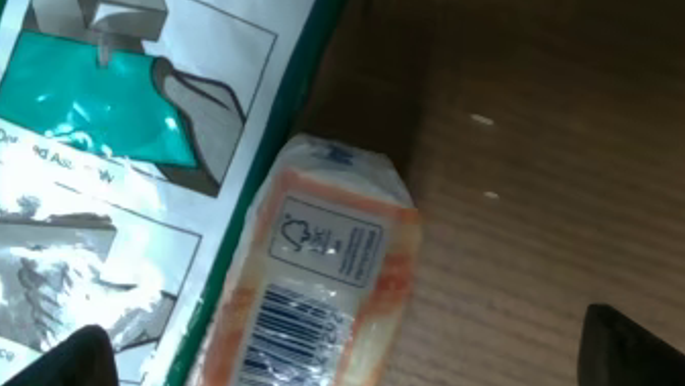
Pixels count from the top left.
- Give me the depth of the surface at (x=292, y=7). (Unit: cm) No need to be exact.
- Looks like 14 cm.
- Give me the depth of the surface at (x=606, y=23). (Unit: cm) No need to be exact.
- Looks like 15 cm.
- Give me the depth of the surface at (x=292, y=331). (Unit: cm) No need to be exact.
- Looks like 11 cm.
- Give me the depth of the surface at (x=488, y=262). (Unit: cm) No need to be exact.
- Looks like 16 cm.
- Give me the depth of the surface at (x=343, y=305). (Unit: cm) No need to be exact.
- Looks like 11 cm.
- Give me the depth of the surface at (x=249, y=352). (Unit: cm) No need to be exact.
- Looks like 11 cm.
- Range to the surface at (x=15, y=25)? (Unit: cm) No need to be exact.
- The depth is 13 cm.
